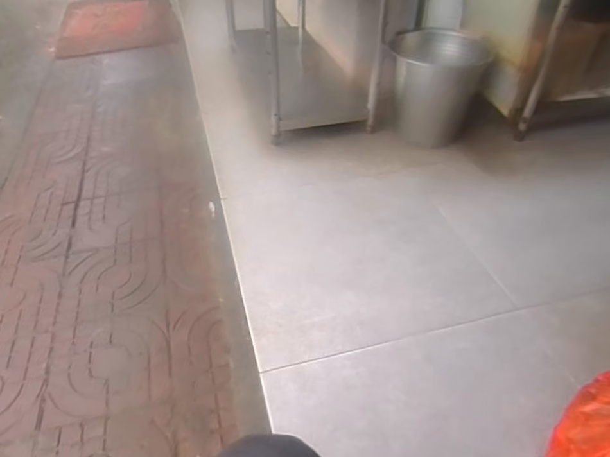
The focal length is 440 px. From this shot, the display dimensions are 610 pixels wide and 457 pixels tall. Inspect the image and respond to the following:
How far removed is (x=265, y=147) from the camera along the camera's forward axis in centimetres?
143.9

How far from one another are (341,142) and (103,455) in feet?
3.523

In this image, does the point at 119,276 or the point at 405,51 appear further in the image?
the point at 405,51

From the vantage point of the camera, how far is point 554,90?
4.395 feet

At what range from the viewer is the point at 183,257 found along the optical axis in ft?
3.810

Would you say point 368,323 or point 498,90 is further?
point 498,90

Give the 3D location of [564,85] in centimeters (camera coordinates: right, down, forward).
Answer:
(77.5, -42.6, 132.6)

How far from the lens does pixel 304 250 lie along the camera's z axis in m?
1.113

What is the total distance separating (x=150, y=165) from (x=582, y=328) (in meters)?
1.278

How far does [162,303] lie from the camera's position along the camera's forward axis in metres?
1.052

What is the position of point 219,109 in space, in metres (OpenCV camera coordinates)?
(-0.310, -0.431, 1.607)

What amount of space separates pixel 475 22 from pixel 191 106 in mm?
1025

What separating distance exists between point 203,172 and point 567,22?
3.813 ft

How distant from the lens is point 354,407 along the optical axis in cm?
82.1

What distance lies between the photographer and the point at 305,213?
123.4 cm

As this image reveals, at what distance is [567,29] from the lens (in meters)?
1.303

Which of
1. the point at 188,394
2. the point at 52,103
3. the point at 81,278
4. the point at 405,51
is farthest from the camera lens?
the point at 52,103

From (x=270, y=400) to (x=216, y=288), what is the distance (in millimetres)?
332

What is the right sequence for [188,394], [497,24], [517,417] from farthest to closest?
[497,24], [188,394], [517,417]

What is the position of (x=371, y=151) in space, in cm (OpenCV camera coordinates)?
(21.1, -24.4, 141.1)

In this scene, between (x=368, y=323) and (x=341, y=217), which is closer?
(x=368, y=323)

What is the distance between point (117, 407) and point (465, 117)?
120.7 centimetres

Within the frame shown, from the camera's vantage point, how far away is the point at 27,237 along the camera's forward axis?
47.44 inches
